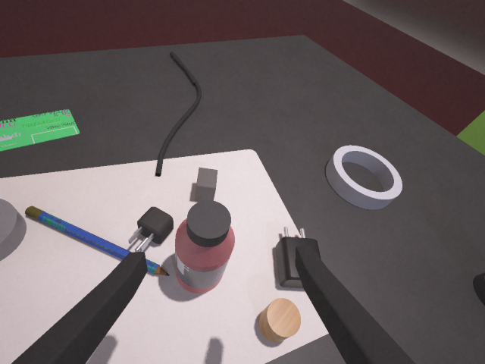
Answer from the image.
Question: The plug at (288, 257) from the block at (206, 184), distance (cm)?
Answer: ~11.2 cm

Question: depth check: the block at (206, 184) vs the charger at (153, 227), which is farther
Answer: The block

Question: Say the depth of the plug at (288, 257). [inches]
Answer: ~9.4 in

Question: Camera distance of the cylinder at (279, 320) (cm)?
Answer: ~20.1 cm

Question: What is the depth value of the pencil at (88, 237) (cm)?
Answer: ~23.0 cm

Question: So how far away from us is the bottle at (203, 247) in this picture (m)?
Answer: ~0.171 m

